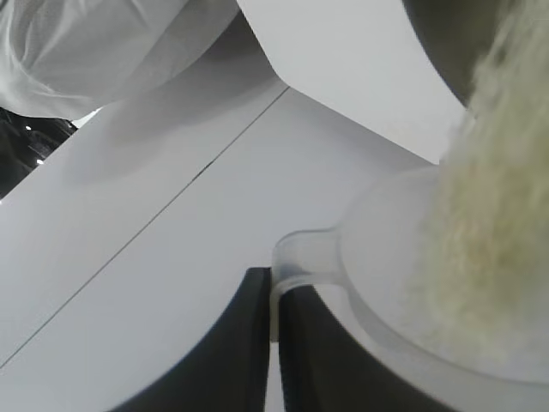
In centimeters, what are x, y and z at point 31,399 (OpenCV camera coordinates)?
(-32.4, 26.7, 58.5)

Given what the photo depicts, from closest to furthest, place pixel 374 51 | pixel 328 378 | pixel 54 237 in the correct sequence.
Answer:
pixel 328 378 < pixel 374 51 < pixel 54 237

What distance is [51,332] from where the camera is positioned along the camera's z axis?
0.627 meters

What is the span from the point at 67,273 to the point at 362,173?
461mm

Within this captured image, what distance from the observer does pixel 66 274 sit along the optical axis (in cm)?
67.0

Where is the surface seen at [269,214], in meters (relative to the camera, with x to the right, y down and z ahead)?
(-0.013, 0.026, 0.610)

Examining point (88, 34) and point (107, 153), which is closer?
point (88, 34)

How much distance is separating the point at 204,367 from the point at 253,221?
54.1 centimetres

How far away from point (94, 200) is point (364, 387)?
28.94 inches

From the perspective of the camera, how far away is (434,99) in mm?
381

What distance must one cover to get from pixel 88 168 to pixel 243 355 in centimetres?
77.1

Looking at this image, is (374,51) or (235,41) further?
(235,41)

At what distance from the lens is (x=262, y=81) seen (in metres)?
0.747

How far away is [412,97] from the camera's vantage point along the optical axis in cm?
40.2

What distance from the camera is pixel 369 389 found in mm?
64

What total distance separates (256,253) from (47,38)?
0.365m

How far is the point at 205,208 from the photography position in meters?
0.650

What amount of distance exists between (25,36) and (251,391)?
579 millimetres

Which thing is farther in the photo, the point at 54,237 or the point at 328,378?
the point at 54,237

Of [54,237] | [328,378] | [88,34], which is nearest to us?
[328,378]

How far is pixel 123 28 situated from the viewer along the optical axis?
573 millimetres

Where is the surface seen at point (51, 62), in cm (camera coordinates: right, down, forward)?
(-28.2, -16.5, 55.3)

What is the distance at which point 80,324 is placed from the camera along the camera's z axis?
61.9 centimetres
